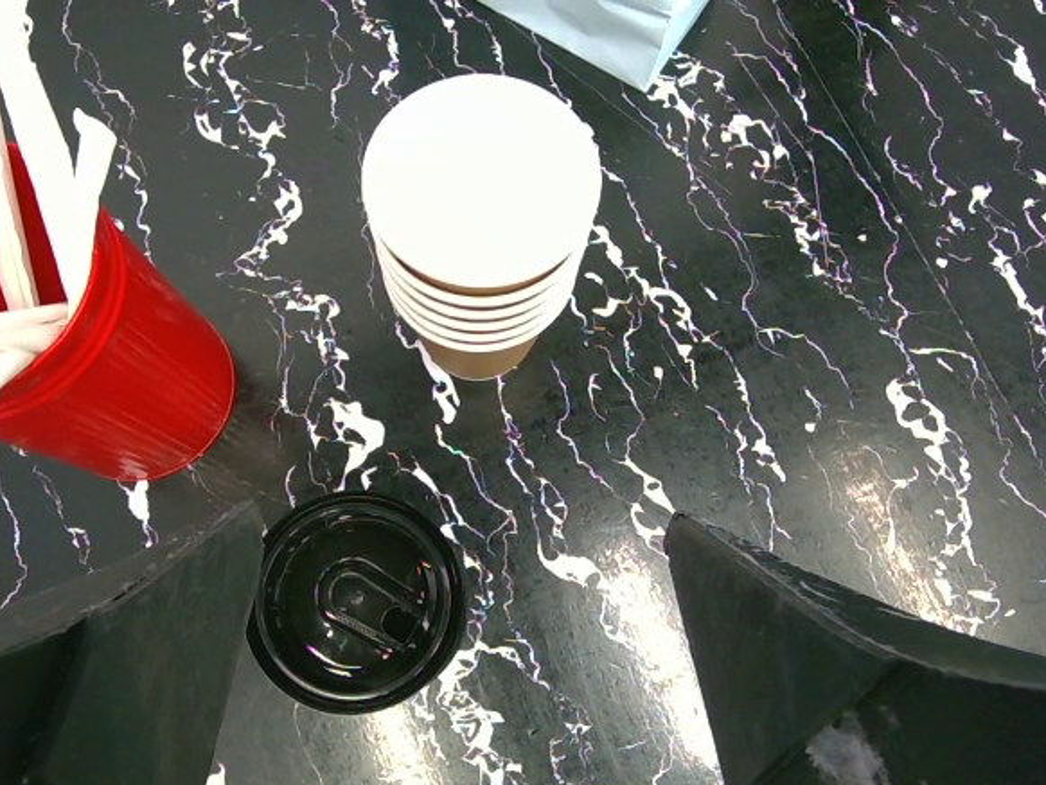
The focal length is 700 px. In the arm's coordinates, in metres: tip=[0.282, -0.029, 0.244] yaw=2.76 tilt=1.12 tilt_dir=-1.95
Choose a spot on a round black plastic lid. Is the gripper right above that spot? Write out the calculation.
Round black plastic lid: at (360, 611)
Spot straight below the gripper: (473, 585)
Gap right in the image ≈ -0.049 m
Gap up in the image ≈ -0.015 m
Image right, in the arm's axes = (cos(yaw), sin(yaw)) = (cos(2.76), sin(2.76)) = (-0.928, 0.372)
Image up, in the arm's axes = (-sin(yaw), cos(yaw)) = (-0.372, -0.928)
Move = gap right * image right + gap up * image up = -0.049 * (-0.928, 0.372) + (-0.015) * (-0.372, -0.928) = (0.051, -0.004) m
Goal = tip + move = (0.282, -0.029) + (0.051, -0.004) = (0.333, -0.033) m
Distance to move = sqrt(0.051^2 + (-0.004)^2) = 0.051 m
Lined up (within 0.02 m)? 0.051 >= 0.02, so no
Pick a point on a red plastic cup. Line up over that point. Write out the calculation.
Red plastic cup: at (128, 396)
Spot straight below the gripper: (473, 585)
Gap right in the image ≈ -0.148 m
Gap up in the image ≈ 0.072 m
Image right, in the arm's axes = (cos(yaw), sin(yaw)) = (cos(2.76), sin(2.76)) = (-0.928, 0.372)
Image up, in the arm's axes = (-sin(yaw), cos(yaw)) = (-0.372, -0.928)
Move = gap right * image right + gap up * image up = -0.148 * (-0.928, 0.372) + 0.072 * (-0.372, -0.928) = (0.111, -0.122) m
Goal = tip + move = (0.282, -0.029) + (0.111, -0.122) = (0.393, -0.151) m
Distance to move = sqrt(0.111^2 + (-0.122)^2) = 0.165 m
Lined up to begin with (within 0.02 m)? 0.165 >= 0.02, so no
